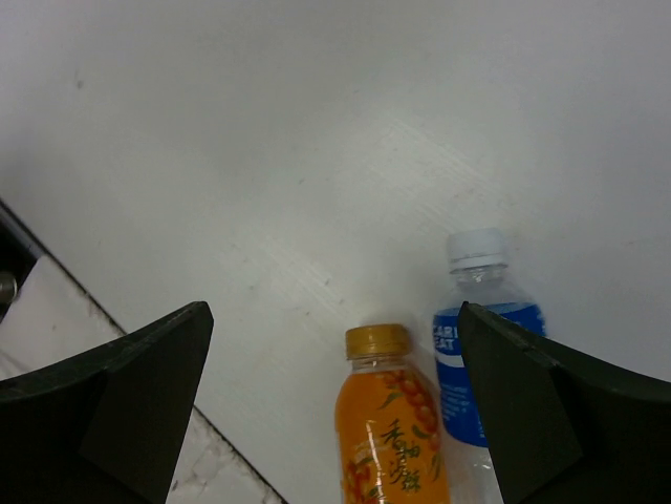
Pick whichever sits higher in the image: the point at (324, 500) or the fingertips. The fingertips
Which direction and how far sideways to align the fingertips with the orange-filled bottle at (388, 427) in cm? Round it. Right 3 cm
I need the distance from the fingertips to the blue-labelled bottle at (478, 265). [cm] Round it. 11 cm
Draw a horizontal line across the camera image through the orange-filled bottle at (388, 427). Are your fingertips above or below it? Above
